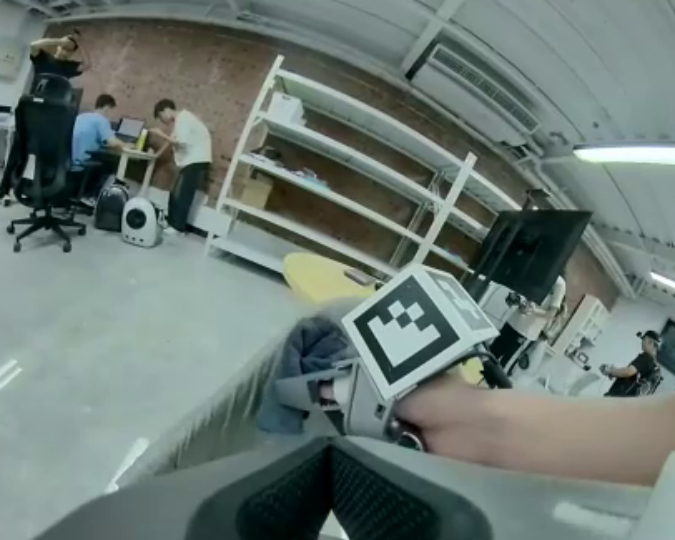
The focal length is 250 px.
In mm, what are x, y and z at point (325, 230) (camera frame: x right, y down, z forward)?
(-144, -471, 2976)

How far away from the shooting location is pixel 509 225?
1954mm

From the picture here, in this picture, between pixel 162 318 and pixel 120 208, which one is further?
pixel 120 208

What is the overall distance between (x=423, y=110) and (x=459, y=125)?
45.6cm

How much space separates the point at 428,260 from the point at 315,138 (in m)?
1.917

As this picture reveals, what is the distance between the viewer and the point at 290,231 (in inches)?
118.42

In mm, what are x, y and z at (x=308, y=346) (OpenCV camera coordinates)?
(-33, 86, 273)

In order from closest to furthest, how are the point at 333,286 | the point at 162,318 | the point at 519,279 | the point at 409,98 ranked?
1. the point at 333,286
2. the point at 162,318
3. the point at 519,279
4. the point at 409,98

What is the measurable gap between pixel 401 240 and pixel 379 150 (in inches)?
41.95

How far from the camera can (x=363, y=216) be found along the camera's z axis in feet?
9.758

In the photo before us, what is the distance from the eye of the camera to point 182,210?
101.13 inches

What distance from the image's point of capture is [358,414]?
0.493ft

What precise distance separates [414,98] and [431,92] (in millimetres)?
232

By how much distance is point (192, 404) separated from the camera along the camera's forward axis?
0.844 meters

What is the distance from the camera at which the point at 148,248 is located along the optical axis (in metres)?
1.937

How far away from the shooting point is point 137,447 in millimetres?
560

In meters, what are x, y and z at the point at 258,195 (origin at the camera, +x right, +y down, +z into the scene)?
(-0.735, -0.722, 2.320)

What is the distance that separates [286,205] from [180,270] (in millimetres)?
1438

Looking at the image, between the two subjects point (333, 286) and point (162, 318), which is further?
point (162, 318)

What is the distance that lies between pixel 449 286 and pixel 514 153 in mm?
3588

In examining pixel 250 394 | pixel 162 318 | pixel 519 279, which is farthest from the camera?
pixel 519 279

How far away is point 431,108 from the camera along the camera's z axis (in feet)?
8.905

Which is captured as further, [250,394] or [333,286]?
[333,286]
